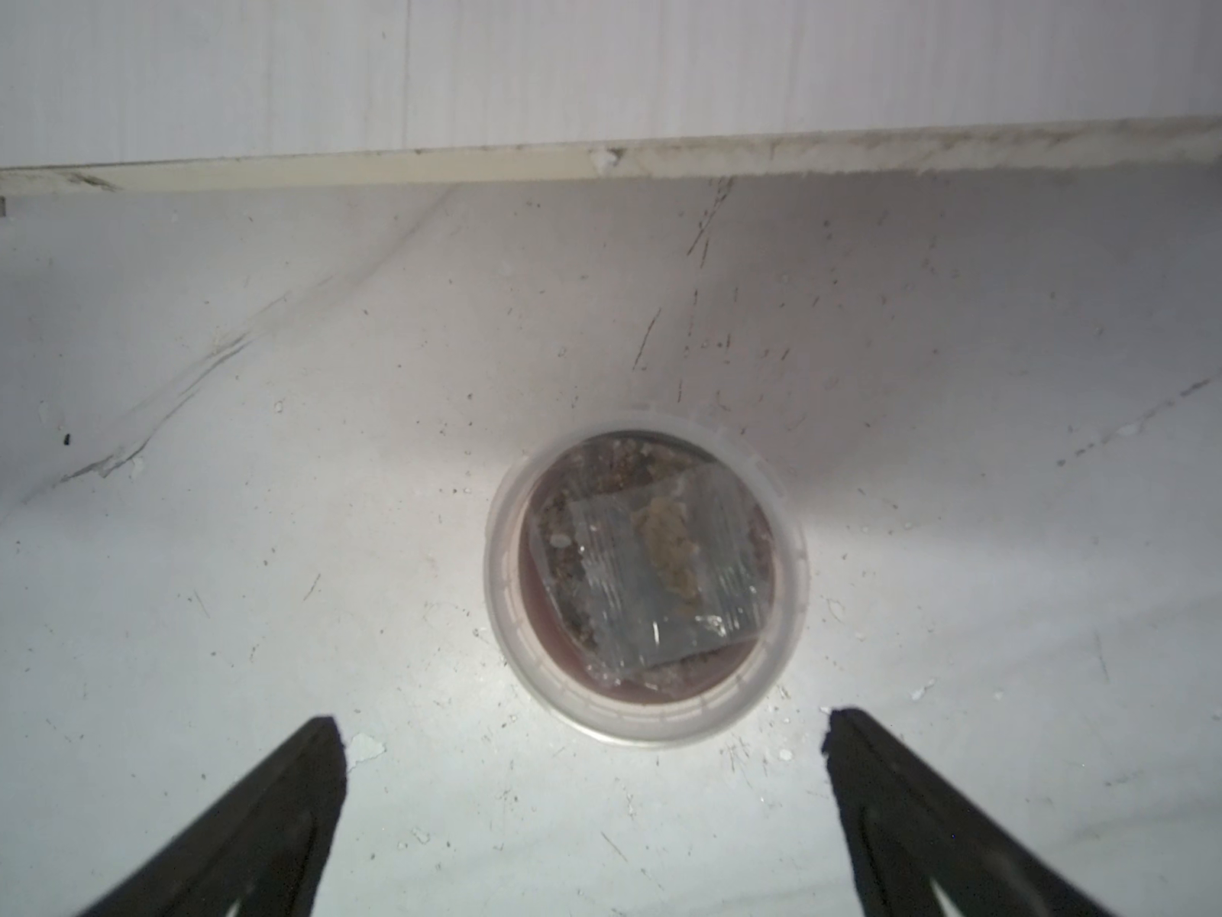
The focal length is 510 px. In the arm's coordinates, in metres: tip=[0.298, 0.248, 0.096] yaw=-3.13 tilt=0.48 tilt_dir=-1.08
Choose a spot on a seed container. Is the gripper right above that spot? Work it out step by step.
Seed container: at (645, 587)
Going straight down, the gripper lands at: (606, 685)
Offset right in the image ≈ 0.008 m
Offset up in the image ≈ 0.022 m
Image right, in the arm's axes = (cos(yaw), sin(yaw)) = (cos(-3.13), sin(-3.13)) = (-1.000, -0.012)
Image up, in the arm's axes = (-sin(yaw), cos(yaw)) = (0.012, -1.000)
Move = offset right * image right + offset up * image up = 0.008 * (-1.000, -0.012) + 0.022 * (0.012, -1.000) = (-0.008, -0.022) m
Target = tip + move = (0.298, 0.248) + (-0.008, -0.022) = (0.290, 0.226) m
Length of the move = sqrt((-0.008)^2 + (-0.022)^2) = 0.023 m
Lined up (within 0.02 m)? 0.023 >= 0.02, so no
